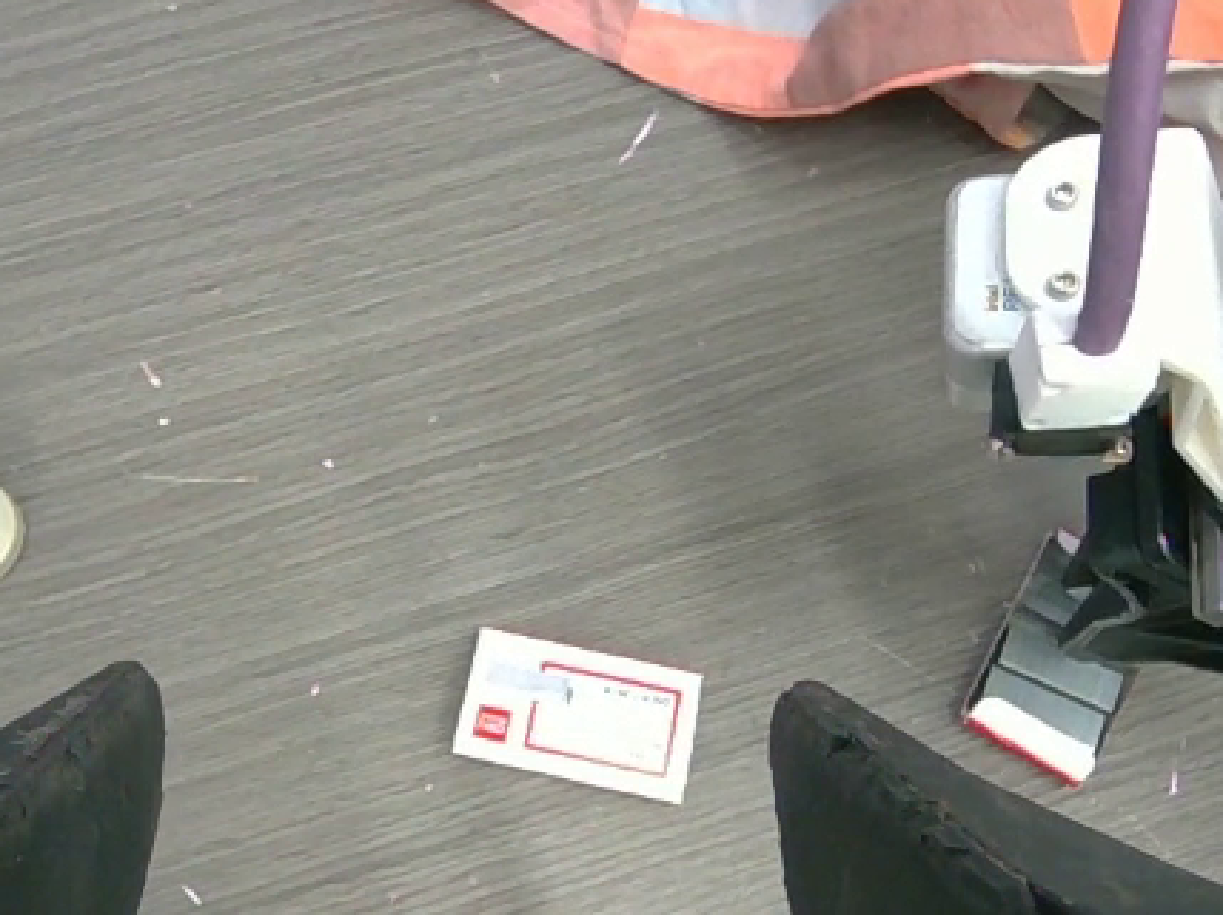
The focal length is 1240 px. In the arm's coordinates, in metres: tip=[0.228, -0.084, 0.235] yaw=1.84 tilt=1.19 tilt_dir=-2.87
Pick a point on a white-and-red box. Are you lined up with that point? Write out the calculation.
White-and-red box: pixel (574, 714)
Where the gripper would land if lowered straight down: (465, 851)
Offset right in the image: about 0.032 m
Offset up in the image: about 0.038 m
Image right, in the arm's axes = (cos(yaw), sin(yaw)) = (cos(1.84), sin(1.84)) = (-0.266, 0.964)
Image up, in the arm's axes = (-sin(yaw), cos(yaw)) = (-0.964, -0.266)
Move = offset right * image right + offset up * image up = 0.032 * (-0.266, 0.964) + 0.038 * (-0.964, -0.266) = (-0.045, 0.021) m
Goal = tip + move = (0.228, -0.084) + (-0.045, 0.021) = (0.183, -0.063) m
Distance to move = sqrt((-0.045)^2 + 0.021^2) = 0.050 m
Lined up (within 0.02 m)? 0.050 >= 0.02, so no
